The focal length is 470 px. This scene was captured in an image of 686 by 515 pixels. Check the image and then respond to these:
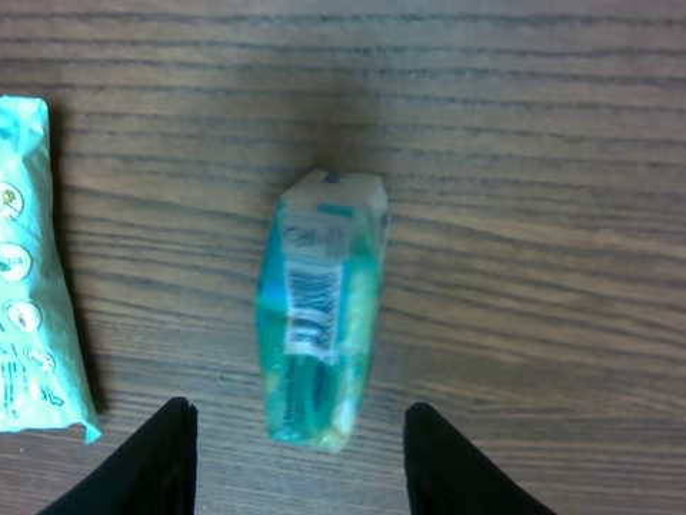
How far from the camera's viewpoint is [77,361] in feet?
0.546

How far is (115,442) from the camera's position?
0.620 feet

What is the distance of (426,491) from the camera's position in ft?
0.243

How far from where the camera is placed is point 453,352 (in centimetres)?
18.2

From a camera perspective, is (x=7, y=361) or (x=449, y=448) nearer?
(x=449, y=448)

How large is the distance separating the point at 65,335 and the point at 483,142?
0.161m

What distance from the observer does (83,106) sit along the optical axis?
0.493ft

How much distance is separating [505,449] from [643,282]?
85mm

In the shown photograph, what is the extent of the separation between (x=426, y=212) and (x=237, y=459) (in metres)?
0.129

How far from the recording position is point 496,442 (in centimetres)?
19.5

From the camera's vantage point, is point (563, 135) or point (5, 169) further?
point (563, 135)

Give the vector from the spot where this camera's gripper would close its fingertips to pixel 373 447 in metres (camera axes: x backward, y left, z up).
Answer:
(-0.099, -0.019, -0.044)

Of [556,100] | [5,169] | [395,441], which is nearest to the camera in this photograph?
[5,169]

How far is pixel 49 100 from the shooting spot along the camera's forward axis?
0.489ft

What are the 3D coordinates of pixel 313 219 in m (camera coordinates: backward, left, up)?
(-0.119, 0.008, 0.010)

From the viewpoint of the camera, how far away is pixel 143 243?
0.165 m

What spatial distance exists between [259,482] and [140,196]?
130 mm

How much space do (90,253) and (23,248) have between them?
27 millimetres

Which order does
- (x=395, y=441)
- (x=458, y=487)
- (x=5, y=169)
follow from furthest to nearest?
(x=395, y=441)
(x=5, y=169)
(x=458, y=487)

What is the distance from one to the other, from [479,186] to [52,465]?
210 mm

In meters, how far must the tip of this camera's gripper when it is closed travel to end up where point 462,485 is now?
0.039

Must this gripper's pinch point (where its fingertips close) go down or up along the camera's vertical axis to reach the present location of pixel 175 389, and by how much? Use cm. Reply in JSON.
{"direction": "down", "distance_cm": 1.9}

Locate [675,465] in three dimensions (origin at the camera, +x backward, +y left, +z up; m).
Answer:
(-0.202, -0.138, -0.087)

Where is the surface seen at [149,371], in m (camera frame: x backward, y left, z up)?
(-0.180, 0.077, -0.045)

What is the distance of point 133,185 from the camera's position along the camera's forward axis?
0.520 feet

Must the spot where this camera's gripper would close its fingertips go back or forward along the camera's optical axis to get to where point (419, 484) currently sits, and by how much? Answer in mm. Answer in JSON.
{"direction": "back", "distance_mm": 17}

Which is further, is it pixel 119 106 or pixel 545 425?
pixel 545 425
